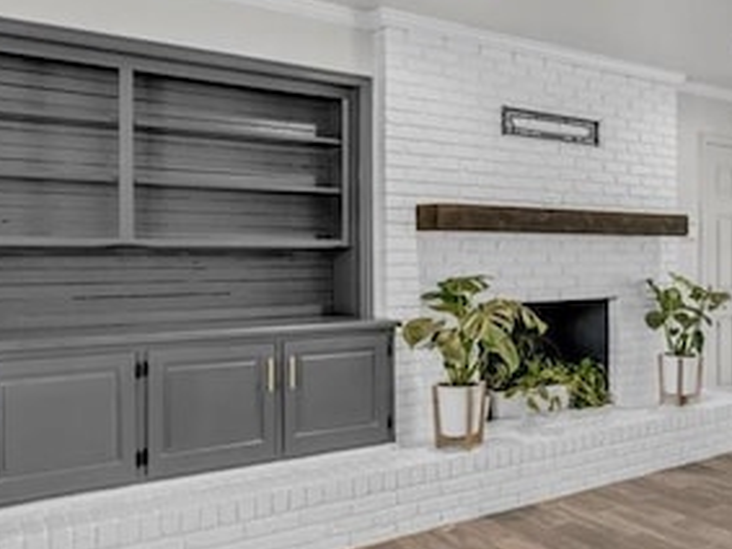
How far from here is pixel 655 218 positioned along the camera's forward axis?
16.7 ft

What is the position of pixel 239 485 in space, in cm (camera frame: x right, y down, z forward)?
(-52, 92, 378)

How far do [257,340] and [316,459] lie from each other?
0.65m

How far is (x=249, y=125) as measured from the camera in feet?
14.5

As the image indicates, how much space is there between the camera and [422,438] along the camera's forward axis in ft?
14.4

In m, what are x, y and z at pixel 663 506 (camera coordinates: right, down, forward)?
(1.54, 1.20, 4.04)

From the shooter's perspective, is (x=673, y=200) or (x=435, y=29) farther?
(x=673, y=200)

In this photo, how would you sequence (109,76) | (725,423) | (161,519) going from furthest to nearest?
(725,423)
(109,76)
(161,519)

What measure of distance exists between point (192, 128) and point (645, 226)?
9.06ft

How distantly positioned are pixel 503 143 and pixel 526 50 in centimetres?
59

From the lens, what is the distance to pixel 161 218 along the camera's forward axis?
4278 mm

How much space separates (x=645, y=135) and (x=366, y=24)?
2075mm

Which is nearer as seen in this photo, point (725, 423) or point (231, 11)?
point (231, 11)

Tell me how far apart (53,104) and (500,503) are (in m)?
2.81

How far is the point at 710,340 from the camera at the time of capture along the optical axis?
230 inches

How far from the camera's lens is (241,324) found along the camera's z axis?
4086mm

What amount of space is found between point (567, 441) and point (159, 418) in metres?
2.07

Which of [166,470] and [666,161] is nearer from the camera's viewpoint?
[166,470]

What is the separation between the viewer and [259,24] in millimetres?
4216

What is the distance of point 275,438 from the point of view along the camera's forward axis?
13.2ft

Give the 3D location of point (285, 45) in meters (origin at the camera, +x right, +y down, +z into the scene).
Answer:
(-0.37, -1.14, 4.28)

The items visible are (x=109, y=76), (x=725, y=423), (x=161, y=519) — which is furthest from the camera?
(x=725, y=423)

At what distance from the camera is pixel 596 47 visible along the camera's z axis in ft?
15.9
